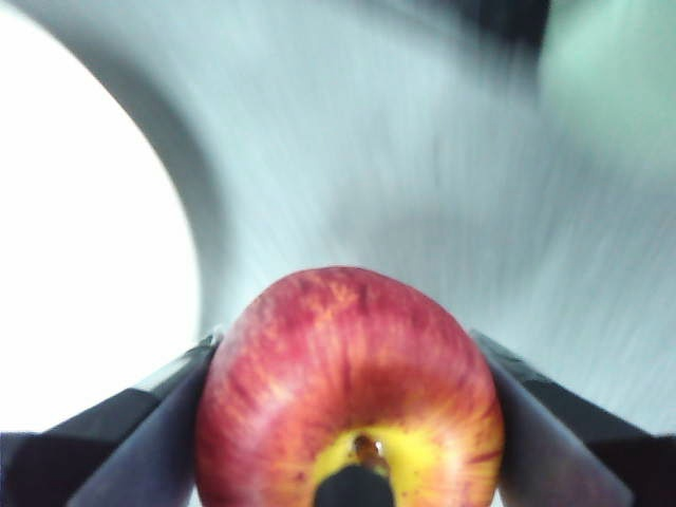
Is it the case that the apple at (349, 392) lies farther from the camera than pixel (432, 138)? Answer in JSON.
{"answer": false}

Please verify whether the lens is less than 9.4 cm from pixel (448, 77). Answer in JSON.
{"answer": false}

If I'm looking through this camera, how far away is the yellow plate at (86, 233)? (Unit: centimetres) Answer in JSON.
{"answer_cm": 19.9}

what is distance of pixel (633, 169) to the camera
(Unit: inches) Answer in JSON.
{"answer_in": 8.1}

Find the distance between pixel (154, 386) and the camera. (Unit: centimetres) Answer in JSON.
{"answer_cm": 9.7}

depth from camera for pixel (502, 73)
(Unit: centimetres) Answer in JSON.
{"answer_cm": 20.3}

